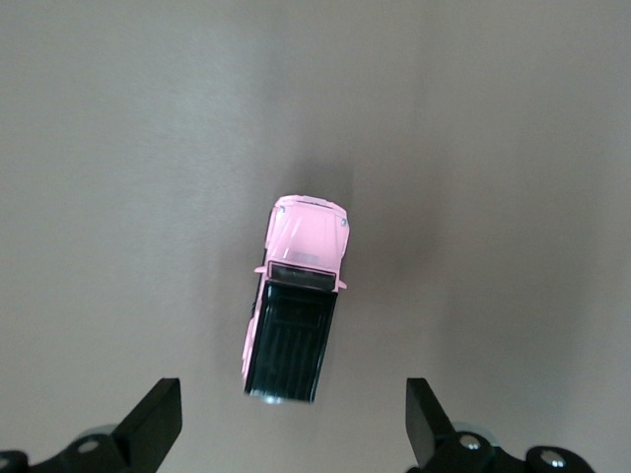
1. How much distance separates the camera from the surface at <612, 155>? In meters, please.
Approximately 0.282 meters
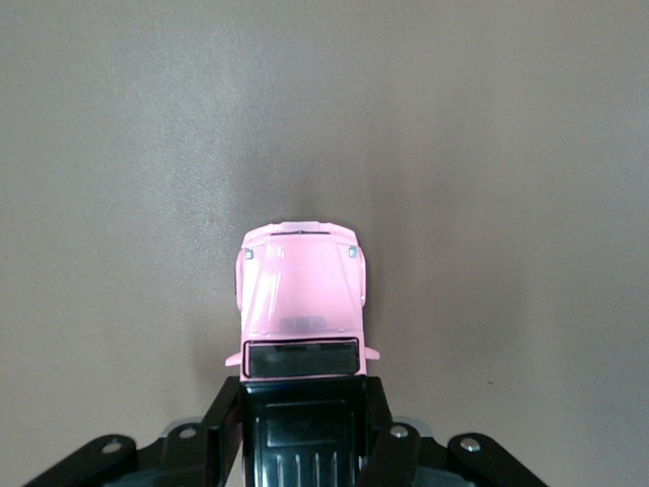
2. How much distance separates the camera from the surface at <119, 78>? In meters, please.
Approximately 0.157 meters
